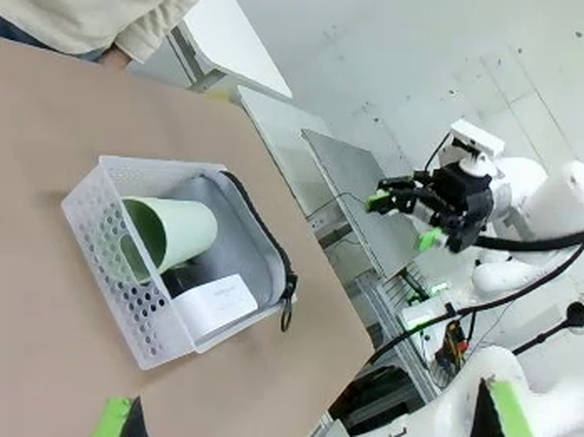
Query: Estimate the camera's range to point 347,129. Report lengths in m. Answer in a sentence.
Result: It's 3.86 metres away.
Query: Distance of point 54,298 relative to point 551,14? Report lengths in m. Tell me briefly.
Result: Somewhere around 3.55 metres.
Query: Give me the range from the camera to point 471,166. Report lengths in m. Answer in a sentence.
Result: That's 0.79 metres.
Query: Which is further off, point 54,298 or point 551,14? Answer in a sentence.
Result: Point 551,14 is deeper.
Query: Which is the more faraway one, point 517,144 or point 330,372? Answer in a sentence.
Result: Point 517,144 is more distant.
